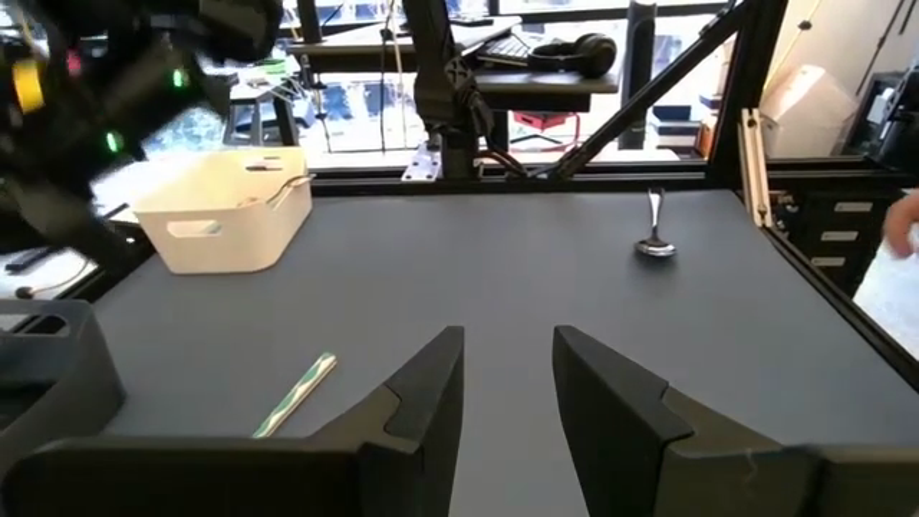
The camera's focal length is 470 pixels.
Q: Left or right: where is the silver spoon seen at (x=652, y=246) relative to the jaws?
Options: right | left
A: right
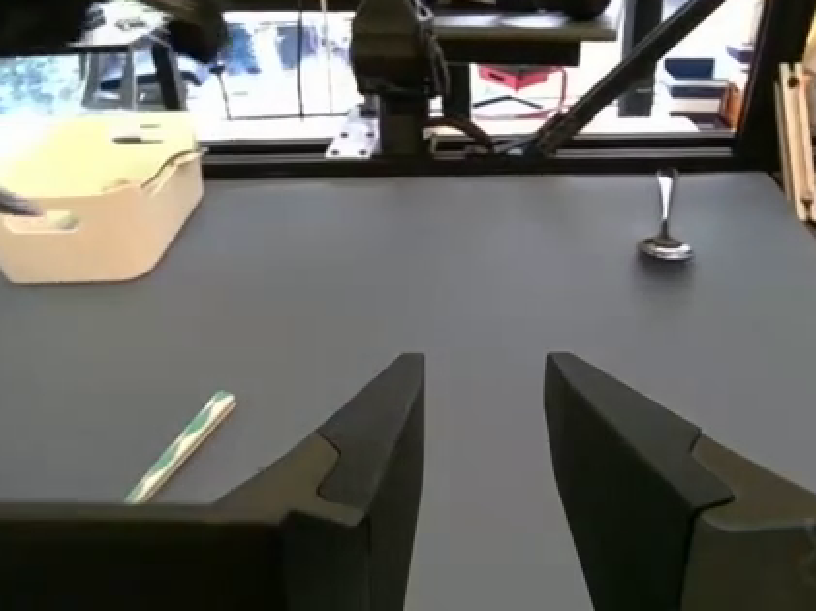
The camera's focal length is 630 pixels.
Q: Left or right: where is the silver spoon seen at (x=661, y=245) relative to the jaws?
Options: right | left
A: right
